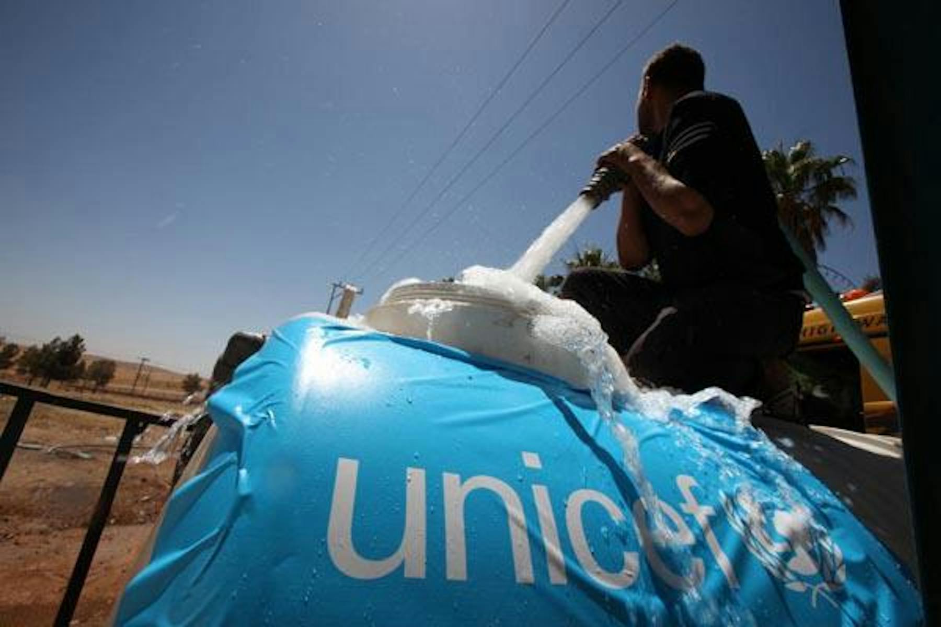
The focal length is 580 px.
closest to lens, the green hose or the dark trousers	the dark trousers
the man sitting on tank vs the white plastic container nearer camera	the white plastic container
width (the man sitting on tank)	1.9 feet
the white plastic container overall length	1.4 feet
longest extent of the man sitting on tank	2.9 feet
the black t-shirt camera distance	4.8 feet
range the white plastic container near 473,326 to the dark trousers near 689,328	2.0 feet
